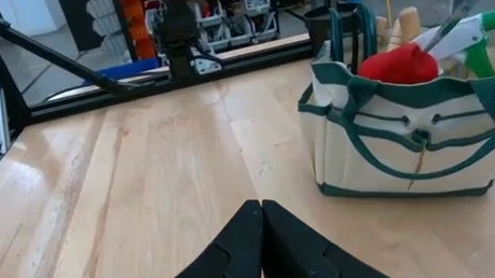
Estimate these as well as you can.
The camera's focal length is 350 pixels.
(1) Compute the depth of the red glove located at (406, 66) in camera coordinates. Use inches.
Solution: 11.0
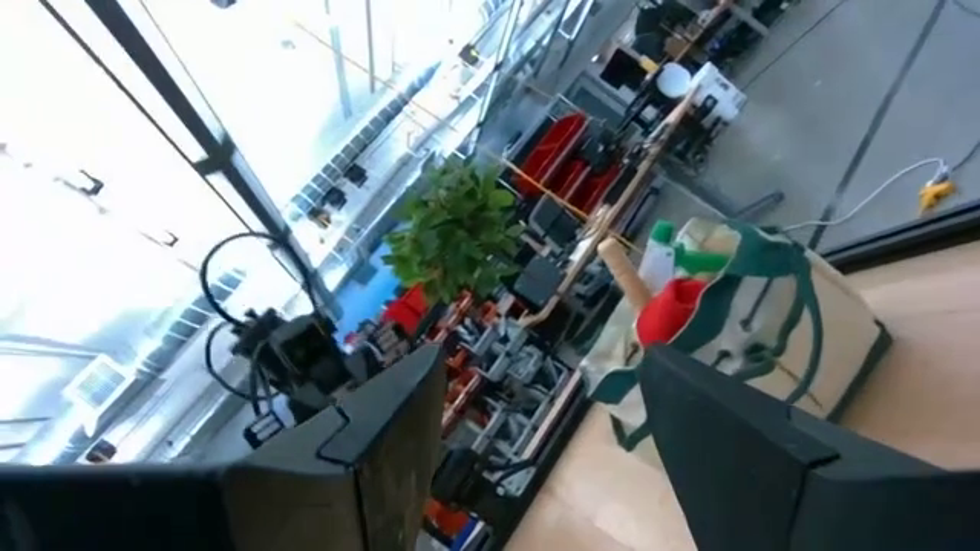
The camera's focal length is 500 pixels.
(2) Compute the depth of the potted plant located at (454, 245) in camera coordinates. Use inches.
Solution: 27.6
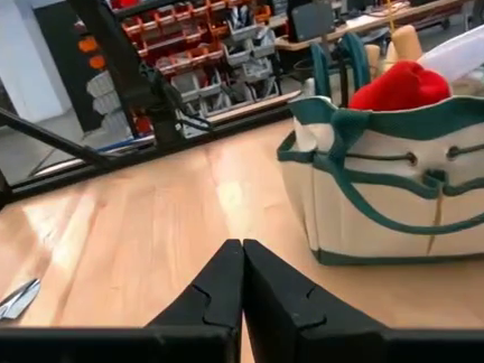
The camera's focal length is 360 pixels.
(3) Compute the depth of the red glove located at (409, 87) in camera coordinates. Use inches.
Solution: 8.8
